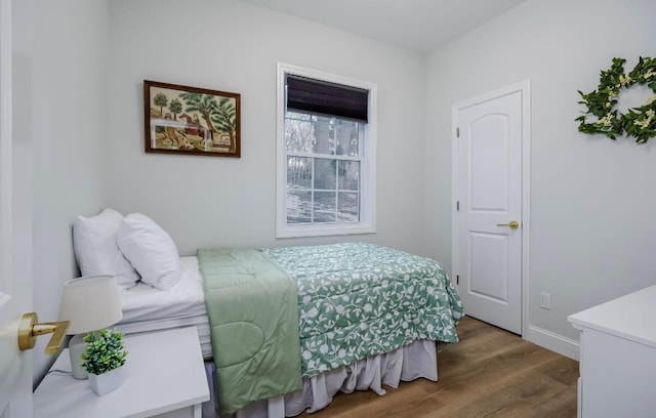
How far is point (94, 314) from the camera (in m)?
0.989
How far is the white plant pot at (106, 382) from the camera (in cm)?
99.9
